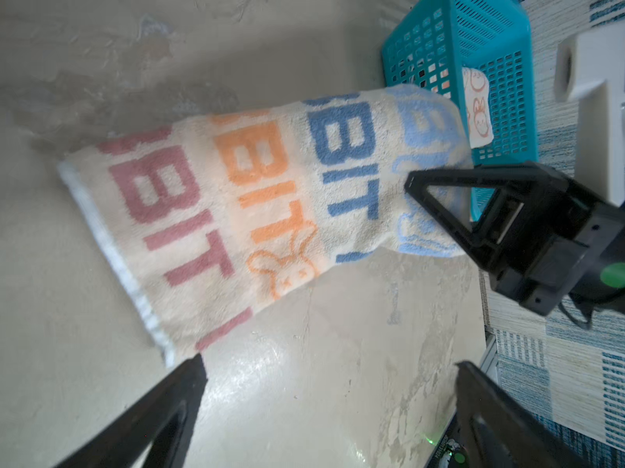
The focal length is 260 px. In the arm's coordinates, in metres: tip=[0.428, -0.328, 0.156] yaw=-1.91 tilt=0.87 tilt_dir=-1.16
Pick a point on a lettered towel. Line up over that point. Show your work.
Lettered towel: pixel (252, 203)
Spot straight below the gripper: (214, 315)
Offset right in the picture ≈ 0.014 m
Offset up in the picture ≈ 0.072 m
Picture right, in the arm's axes = (cos(yaw), sin(yaw)) = (cos(-1.91), sin(-1.91)) = (-0.333, -0.943)
Picture up, in the arm's axes = (-sin(yaw), cos(yaw)) = (0.943, -0.333)
Move = offset right × picture right + offset up × picture up = 0.014 × (-0.333, -0.943) + 0.072 × (0.943, -0.333) = (0.063, -0.037) m
New position = tip + move = (0.428, -0.328) + (0.063, -0.037) = (0.491, -0.365) m
Distance to move = √(0.063² + (-0.037)²) = 0.073 m
Lined up to begin with (within 0.02 m)? 0.073 ≥ 0.02, so no
